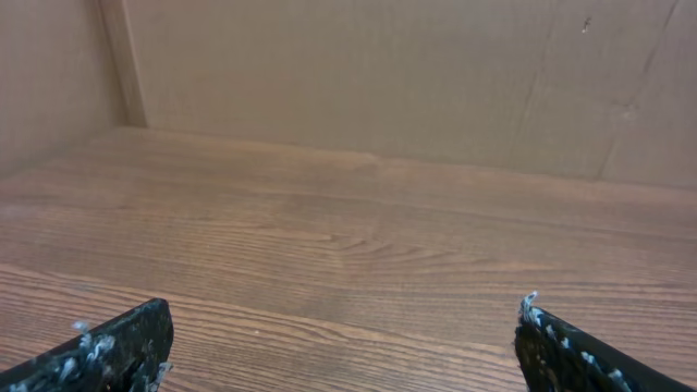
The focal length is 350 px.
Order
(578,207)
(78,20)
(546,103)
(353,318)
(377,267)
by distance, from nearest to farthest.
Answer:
1. (353,318)
2. (377,267)
3. (578,207)
4. (546,103)
5. (78,20)

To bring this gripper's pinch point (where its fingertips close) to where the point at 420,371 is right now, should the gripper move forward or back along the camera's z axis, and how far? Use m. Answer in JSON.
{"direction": "forward", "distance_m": 0.173}

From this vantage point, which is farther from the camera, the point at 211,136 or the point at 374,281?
the point at 211,136

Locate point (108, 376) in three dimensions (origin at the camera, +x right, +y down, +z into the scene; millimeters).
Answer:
(-49, 37, 71)

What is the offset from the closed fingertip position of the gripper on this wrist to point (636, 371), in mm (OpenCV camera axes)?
(51, -3, -34)

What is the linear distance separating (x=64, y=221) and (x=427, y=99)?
52.1 centimetres

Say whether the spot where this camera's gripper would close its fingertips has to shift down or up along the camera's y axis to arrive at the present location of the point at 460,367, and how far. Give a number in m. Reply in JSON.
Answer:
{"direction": "down", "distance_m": 0.099}

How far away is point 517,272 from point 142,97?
2.263ft

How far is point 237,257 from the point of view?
1.217 ft

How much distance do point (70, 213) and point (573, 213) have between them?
2.126 ft

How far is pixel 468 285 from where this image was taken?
35.2 cm

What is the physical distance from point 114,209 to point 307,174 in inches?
10.13

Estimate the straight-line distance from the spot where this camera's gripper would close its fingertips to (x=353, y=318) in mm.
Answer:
226

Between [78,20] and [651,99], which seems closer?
[651,99]

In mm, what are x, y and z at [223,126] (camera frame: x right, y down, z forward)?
(-235, -130, 658)

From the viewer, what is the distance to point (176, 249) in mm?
377

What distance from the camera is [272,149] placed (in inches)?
24.44

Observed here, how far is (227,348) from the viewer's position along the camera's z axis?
0.908 ft

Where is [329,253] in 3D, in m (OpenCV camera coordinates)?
(-0.022, 0.062, 0.385)

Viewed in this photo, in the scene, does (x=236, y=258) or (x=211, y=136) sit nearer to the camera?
(x=236, y=258)

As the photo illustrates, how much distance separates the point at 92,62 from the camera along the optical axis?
0.619 m

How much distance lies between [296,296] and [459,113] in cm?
40.5

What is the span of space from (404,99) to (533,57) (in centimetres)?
19.7

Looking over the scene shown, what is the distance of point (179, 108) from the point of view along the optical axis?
0.656 meters

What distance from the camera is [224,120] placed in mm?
651

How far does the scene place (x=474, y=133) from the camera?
585 millimetres

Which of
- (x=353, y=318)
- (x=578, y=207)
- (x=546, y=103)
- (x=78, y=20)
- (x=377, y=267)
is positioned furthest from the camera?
(x=78, y=20)
